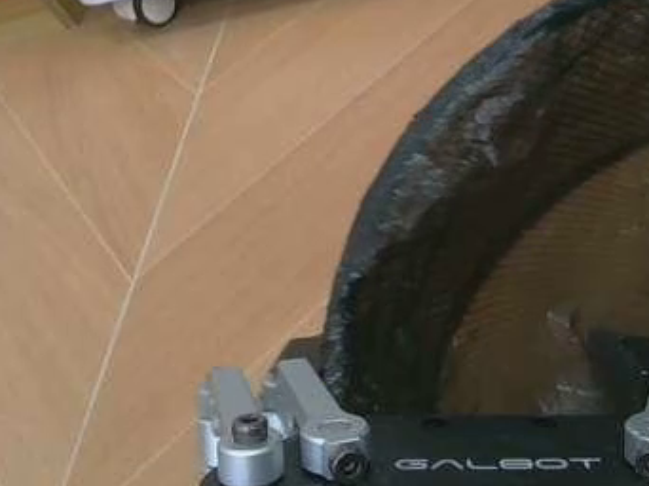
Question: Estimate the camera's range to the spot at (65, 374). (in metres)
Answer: 0.571 metres from the camera.

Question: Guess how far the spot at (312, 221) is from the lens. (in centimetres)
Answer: Around 56.0 centimetres.

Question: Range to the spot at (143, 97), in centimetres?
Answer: Approximately 72.7 centimetres.

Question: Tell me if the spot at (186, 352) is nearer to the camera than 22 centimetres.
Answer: no

